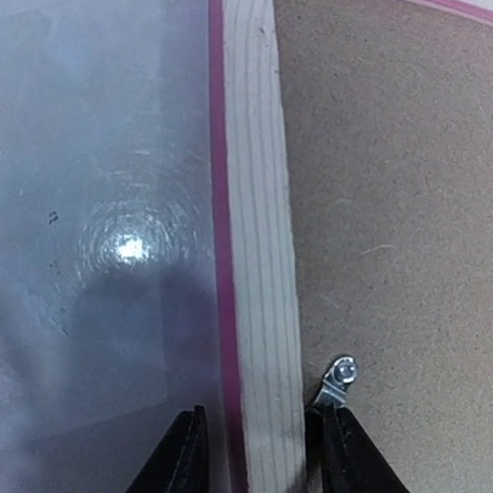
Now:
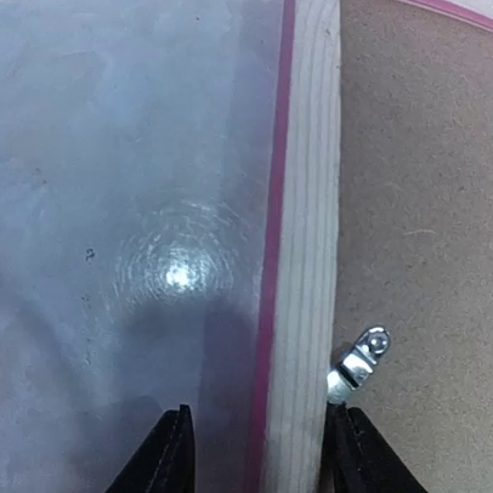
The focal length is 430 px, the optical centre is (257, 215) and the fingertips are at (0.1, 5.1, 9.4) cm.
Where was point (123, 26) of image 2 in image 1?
out of view
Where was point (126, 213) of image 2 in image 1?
[85, 172]
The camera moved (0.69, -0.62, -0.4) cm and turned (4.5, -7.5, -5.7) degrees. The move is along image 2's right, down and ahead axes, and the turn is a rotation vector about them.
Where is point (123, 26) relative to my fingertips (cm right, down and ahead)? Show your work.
Match in image 1: out of view, so can't triangulate
Depth ≈ 12.7 cm
Right of the camera ≈ -4.4 cm
Down from the camera ≈ -6.2 cm
From the fingertips = (right, down, depth) − fingertips = (-4.4, -6.2, 12.7) − (0.1, 5.1, 9.4) = (-4.5, -11.3, 3.3) cm
If I closed now, would that point be between the fingertips? no
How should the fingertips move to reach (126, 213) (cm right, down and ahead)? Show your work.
Match in image 1: (85, 172)
Lens distortion: too large to triangulate
Depth ≈ 11.3 cm
Right of the camera = (x − centre x) × depth ÷ focal length = (126 − 257) × 11.3 ÷ 430 = -3.4 cm
Down from the camera = (y − centre y) × depth ÷ focal length = (213 − 215) × 11.3 ÷ 430 = -0.1 cm
From the fingertips = (right, down, depth) − fingertips = (-3.4, -0.1, 11.3) − (0.1, 5.1, 9.4) = (-3.5, -5.2, 1.9) cm
If I closed now, would that point be between the fingertips? no
